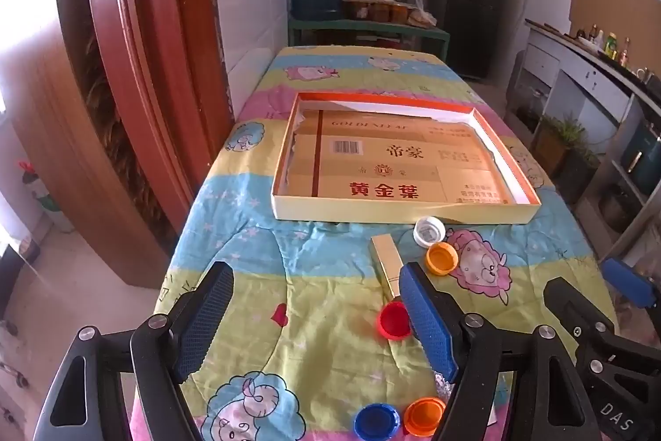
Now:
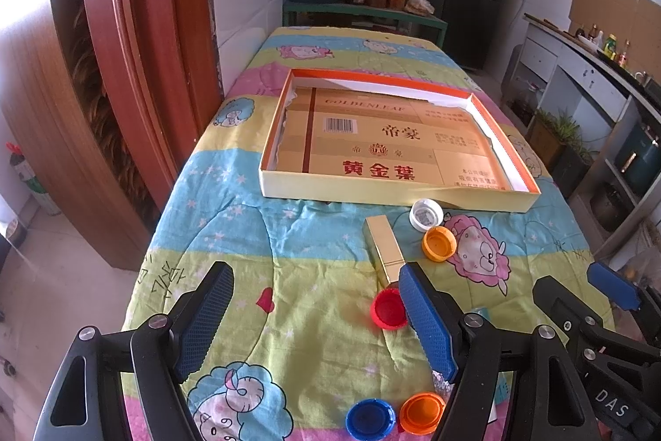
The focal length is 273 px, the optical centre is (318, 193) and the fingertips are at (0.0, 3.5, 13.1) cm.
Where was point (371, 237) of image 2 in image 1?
[377, 254]
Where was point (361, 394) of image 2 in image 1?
[368, 399]
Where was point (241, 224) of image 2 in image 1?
[255, 245]
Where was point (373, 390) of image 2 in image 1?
[379, 395]
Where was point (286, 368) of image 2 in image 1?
[299, 377]
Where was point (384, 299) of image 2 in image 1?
[389, 311]
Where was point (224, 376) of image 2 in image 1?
[242, 384]
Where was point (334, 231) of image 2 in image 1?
[342, 250]
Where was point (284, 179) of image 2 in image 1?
[295, 202]
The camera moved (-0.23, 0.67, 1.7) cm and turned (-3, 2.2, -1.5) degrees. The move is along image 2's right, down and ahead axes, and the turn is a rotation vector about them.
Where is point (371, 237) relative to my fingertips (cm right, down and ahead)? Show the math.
Same point in image 1: (377, 254)
Lens distortion: small
Without the rotation = (377, 254) rotated by (3, -2.2, 1.5) degrees = (364, 240)
Shift in x = 364 - 371 = -7 px, too small to triangulate
Estimated depth ≈ 20.9 cm
Right of the camera ≈ 4.2 cm
Down from the camera ≈ 3.5 cm
Offset = (right, down, depth) - fingertips = (4.2, 3.5, 20.9) - (0.0, 3.5, 13.1) = (4.2, 0.0, 7.8) cm
Would closing now pinch that exact spot? no
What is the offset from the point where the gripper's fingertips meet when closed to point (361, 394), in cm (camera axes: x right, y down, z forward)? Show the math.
Same point in image 1: (368, 399)
Lens distortion: too large to triangulate
Estimated depth ≈ 14.0 cm
Right of the camera ≈ 2.8 cm
Down from the camera ≈ 13.1 cm
Offset = (right, down, depth) - fingertips = (2.8, 13.1, 14.0) - (0.0, 3.5, 13.1) = (2.8, 9.6, 0.9) cm
Would closing now pinch that exact spot? no
